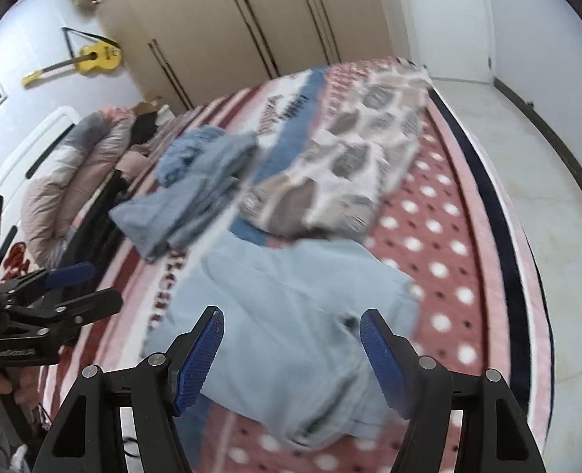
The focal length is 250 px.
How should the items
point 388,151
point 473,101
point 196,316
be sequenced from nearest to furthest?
point 196,316
point 388,151
point 473,101

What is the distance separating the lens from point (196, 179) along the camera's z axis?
0.443 metres

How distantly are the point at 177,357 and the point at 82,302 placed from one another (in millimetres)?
104

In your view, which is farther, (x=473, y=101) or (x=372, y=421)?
(x=473, y=101)

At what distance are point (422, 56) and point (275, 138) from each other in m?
2.178

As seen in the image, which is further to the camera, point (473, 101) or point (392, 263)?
point (473, 101)

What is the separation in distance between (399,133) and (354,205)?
0.196m

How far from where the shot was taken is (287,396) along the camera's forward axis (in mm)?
166

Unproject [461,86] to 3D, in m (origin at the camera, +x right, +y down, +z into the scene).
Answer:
(1.549, -1.406, 1.544)

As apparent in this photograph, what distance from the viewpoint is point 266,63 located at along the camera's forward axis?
148.6cm

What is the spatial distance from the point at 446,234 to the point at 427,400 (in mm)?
261

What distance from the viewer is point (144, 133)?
1085 millimetres

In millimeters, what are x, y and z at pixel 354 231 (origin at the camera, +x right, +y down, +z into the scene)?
(73, -7, 278)

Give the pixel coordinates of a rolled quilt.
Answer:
[75, 176]

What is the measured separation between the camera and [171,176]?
49.4 centimetres

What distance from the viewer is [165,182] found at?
0.496 m

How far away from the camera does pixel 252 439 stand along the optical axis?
182 mm

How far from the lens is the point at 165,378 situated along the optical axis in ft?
0.213
